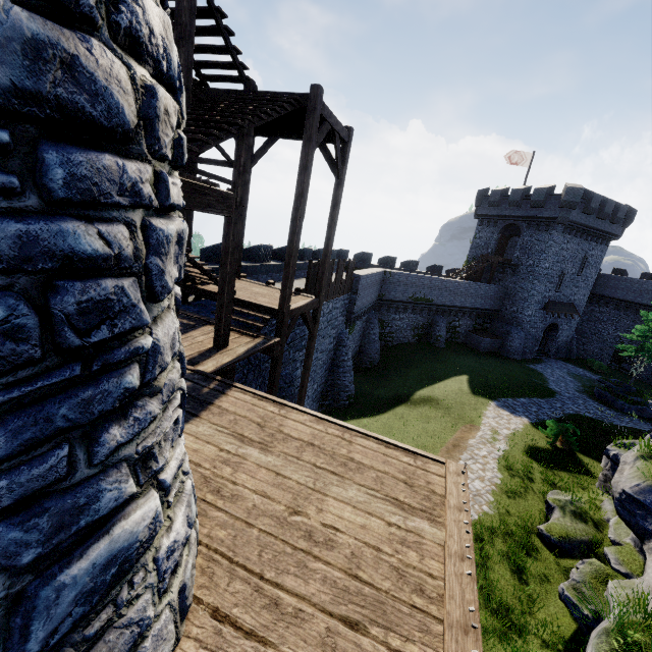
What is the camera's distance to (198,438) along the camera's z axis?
4.67 meters

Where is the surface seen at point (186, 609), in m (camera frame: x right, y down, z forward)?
(-1.08, 2.20, 2.53)

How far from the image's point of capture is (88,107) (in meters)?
1.35

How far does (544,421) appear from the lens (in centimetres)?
2005

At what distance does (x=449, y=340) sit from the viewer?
35.4 meters

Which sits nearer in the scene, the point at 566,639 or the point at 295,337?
the point at 566,639

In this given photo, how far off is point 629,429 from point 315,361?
1882 cm

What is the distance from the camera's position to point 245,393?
6.05 m

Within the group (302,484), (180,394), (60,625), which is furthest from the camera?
(302,484)

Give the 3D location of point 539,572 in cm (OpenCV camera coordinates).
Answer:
(654, 754, 999)

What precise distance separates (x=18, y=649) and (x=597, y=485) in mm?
19232

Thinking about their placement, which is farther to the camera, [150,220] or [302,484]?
[302,484]

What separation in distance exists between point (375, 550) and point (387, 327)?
28.4 meters

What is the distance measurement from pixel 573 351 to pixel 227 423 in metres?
45.8

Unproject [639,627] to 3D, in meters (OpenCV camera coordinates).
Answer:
(5.44, 5.23, 5.66)

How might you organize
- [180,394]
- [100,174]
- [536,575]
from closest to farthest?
[100,174], [180,394], [536,575]

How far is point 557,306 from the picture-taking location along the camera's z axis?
34875 mm

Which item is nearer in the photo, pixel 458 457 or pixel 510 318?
pixel 458 457

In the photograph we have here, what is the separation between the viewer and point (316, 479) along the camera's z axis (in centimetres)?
429

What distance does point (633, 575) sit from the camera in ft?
28.2

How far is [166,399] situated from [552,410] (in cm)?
2628

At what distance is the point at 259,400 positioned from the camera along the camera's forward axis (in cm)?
590

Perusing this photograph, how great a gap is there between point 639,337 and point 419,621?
38.8 meters
